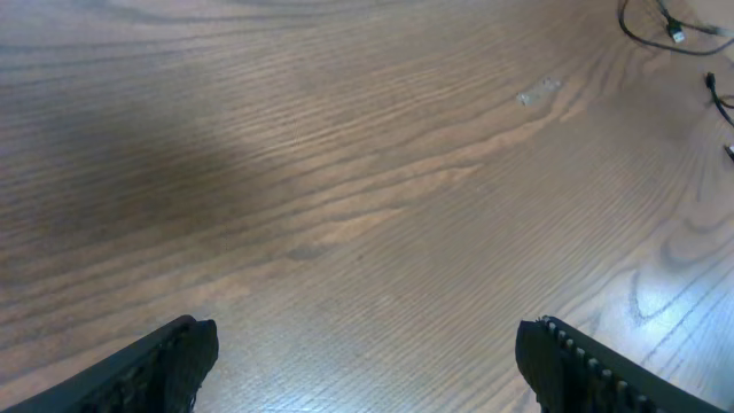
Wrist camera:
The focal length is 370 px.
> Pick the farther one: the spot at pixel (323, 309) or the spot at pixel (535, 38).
spot at pixel (535, 38)
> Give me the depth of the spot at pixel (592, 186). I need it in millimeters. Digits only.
416
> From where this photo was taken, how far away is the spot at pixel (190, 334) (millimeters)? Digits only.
81
